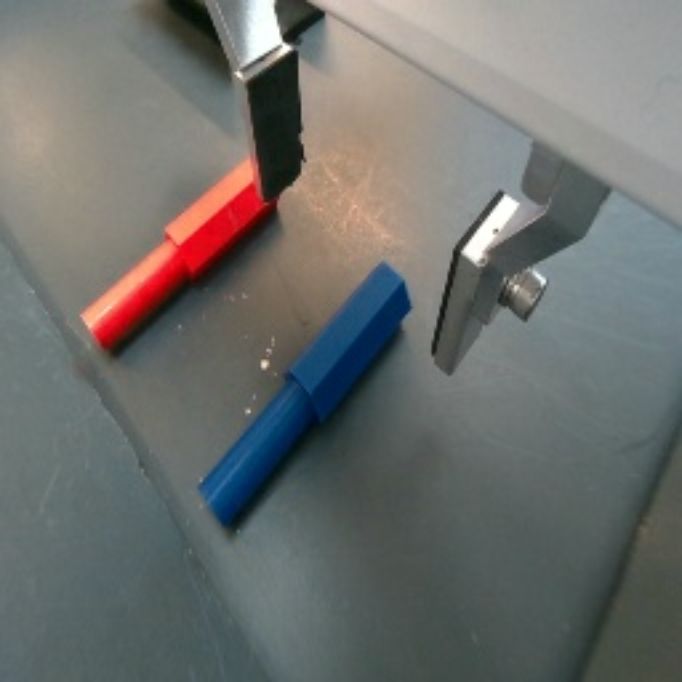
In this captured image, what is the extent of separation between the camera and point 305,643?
0.447 feet

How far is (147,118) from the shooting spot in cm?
25.7

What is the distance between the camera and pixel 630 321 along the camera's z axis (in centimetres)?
18.4

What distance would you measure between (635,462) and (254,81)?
0.583ft

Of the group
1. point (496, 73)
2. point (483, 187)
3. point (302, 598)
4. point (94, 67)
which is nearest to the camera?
point (496, 73)

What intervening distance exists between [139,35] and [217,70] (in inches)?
2.87

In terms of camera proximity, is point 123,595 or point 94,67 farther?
point 94,67

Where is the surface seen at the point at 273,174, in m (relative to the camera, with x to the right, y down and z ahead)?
(-0.025, -0.052, 0.172)

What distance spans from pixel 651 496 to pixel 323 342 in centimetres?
12.9

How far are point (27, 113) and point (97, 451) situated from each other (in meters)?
0.212

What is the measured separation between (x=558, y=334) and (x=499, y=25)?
144 millimetres

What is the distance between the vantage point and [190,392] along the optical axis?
0.579 feet

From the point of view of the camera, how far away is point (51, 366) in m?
0.166

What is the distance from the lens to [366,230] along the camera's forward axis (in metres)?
0.211

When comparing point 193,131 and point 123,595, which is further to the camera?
point 193,131

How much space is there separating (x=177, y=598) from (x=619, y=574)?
0.484 feet

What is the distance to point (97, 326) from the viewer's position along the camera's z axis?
17.3cm

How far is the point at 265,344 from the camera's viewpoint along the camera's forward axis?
185mm

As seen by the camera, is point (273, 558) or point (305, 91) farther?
point (305, 91)

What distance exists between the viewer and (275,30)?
0.151 m

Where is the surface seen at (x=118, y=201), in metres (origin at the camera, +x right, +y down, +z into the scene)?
(-0.118, -0.058, 0.227)

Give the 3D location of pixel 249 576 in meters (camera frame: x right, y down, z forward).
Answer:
(-0.030, 0.062, 0.145)

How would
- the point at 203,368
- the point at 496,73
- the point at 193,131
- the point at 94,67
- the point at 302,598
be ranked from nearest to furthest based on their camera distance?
1. the point at 496,73
2. the point at 302,598
3. the point at 203,368
4. the point at 193,131
5. the point at 94,67
